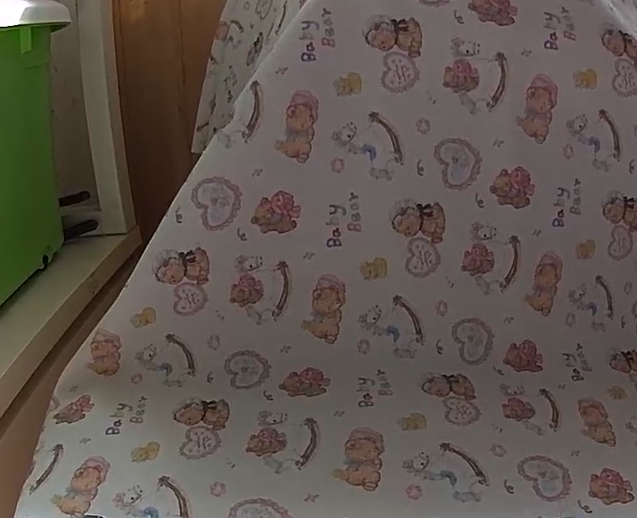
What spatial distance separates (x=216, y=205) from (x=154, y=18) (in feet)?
1.472

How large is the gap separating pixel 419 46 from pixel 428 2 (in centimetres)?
3.5

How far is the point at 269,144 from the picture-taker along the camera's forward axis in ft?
1.067

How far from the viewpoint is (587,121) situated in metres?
0.321

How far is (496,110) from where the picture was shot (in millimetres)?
324

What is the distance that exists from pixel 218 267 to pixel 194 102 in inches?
15.40

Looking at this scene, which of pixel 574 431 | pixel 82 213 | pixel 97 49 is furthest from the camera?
pixel 82 213

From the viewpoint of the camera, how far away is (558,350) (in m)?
0.361

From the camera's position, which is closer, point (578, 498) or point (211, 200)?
point (578, 498)

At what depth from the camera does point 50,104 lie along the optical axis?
450mm

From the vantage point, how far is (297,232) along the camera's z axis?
1.163 feet

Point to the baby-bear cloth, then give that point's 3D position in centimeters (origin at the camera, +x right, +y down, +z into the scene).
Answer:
[412, 322], at (7.0, 4.6, 36.2)

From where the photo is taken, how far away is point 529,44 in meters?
0.306

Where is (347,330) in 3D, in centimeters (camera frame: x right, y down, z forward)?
(2.1, 5.2, 36.3)

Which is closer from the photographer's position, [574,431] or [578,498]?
[578,498]

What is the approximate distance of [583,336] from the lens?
363mm

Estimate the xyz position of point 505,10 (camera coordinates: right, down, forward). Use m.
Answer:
(0.126, -0.182, 0.304)

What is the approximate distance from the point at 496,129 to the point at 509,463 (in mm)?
223
